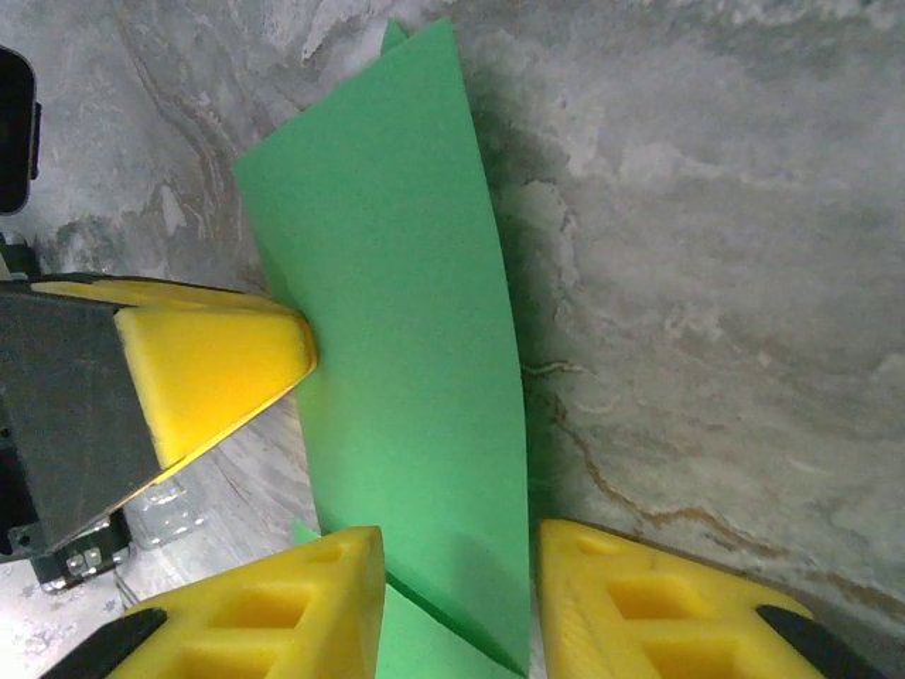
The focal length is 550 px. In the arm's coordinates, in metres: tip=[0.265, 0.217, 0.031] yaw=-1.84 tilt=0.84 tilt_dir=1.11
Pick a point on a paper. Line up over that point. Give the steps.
Paper: pixel (365, 197)
Going straight down, the gripper lands at: (507, 520)
Offset right in the image ≈ -0.035 m
Offset up in the image ≈ 0.057 m
Image right, in the arm's axes = (cos(yaw), sin(yaw)) = (cos(-1.84), sin(-1.84)) = (-0.266, -0.964)
Image up, in the arm's axes = (-sin(yaw), cos(yaw)) = (0.964, -0.266)
Move = offset right × image right + offset up × image up = -0.035 × (-0.266, -0.964) + 0.057 × (0.964, -0.266) = (0.064, 0.019) m
New position = tip + move = (0.265, 0.217) + (0.064, 0.019) = (0.329, 0.236) m
Length of the move = √(0.064² + 0.019²) = 0.067 m
Lined up before moving (within 0.02 m)? 0.067 ≥ 0.02, so no
